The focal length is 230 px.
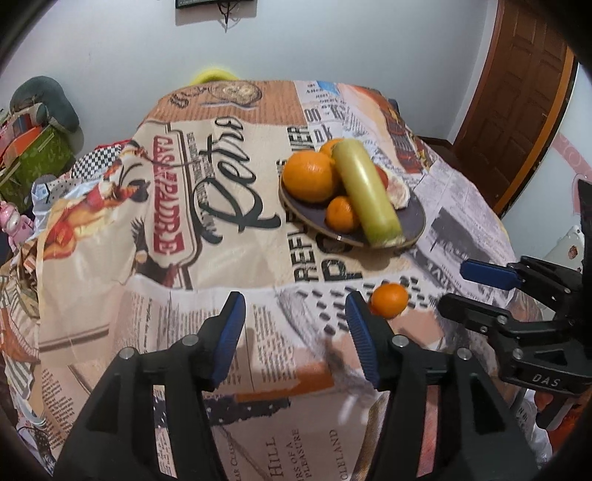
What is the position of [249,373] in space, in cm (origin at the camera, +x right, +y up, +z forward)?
(-3.6, -10.3, 15.0)

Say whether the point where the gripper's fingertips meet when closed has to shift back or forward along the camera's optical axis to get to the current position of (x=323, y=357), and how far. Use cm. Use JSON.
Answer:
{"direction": "forward", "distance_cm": 3.4}

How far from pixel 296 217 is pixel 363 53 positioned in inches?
55.38

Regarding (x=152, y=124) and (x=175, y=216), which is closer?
(x=175, y=216)

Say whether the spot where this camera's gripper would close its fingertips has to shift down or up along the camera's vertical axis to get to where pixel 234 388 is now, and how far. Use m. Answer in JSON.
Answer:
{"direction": "down", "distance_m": 0.077}

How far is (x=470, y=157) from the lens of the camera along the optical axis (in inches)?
61.82

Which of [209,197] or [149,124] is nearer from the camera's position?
[209,197]

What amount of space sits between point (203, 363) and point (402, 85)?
1833mm

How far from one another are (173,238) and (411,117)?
1.941m

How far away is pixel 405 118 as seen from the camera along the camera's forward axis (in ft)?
4.908

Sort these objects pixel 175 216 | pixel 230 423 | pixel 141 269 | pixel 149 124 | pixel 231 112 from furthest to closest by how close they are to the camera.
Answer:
1. pixel 231 112
2. pixel 149 124
3. pixel 175 216
4. pixel 141 269
5. pixel 230 423

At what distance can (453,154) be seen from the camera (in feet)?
5.733

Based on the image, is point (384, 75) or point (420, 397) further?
point (384, 75)

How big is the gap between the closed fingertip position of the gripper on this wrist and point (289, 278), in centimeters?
8.0

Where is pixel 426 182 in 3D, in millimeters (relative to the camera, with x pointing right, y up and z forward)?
(225, 97, 342)

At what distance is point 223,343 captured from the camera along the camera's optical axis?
78 millimetres

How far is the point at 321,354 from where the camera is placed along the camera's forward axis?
0.167m

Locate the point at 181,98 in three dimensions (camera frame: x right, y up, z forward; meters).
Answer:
(-0.250, 0.304, 0.377)

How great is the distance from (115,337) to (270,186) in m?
0.254

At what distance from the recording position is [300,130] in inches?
15.87

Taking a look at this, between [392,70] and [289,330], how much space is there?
1683mm

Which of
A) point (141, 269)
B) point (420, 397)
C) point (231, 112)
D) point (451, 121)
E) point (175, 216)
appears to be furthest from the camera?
point (451, 121)

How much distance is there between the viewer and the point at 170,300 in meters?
0.177

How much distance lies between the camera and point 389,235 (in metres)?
0.188

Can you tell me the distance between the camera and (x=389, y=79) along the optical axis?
46.86 inches

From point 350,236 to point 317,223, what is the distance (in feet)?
0.117

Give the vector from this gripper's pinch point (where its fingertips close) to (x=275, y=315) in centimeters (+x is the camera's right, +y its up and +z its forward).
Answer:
(-1.8, -3.1, 5.8)
